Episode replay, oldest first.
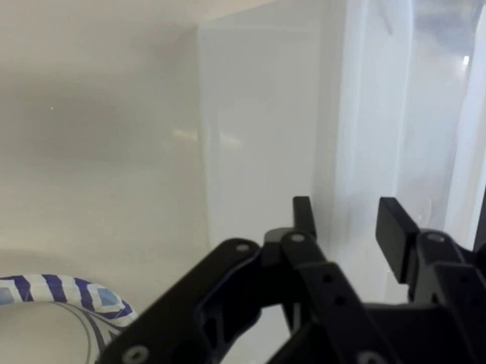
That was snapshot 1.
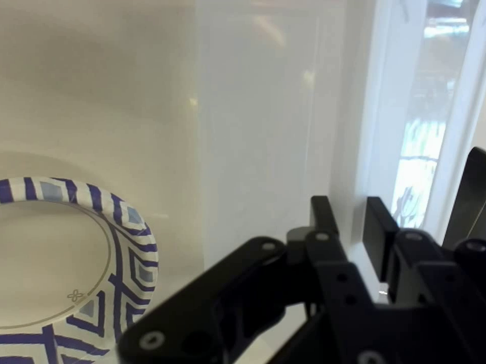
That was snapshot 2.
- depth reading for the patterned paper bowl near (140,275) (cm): 27.4
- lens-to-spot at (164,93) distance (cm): 26.3
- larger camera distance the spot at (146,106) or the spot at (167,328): spot at (146,106)
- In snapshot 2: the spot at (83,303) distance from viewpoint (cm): 29.3
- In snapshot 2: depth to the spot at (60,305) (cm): 28.7
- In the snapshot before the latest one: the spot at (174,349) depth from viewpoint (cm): 8.2
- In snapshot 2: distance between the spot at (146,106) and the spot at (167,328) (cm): 20.0
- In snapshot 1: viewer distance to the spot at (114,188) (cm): 23.5
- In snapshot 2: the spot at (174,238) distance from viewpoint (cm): 31.5
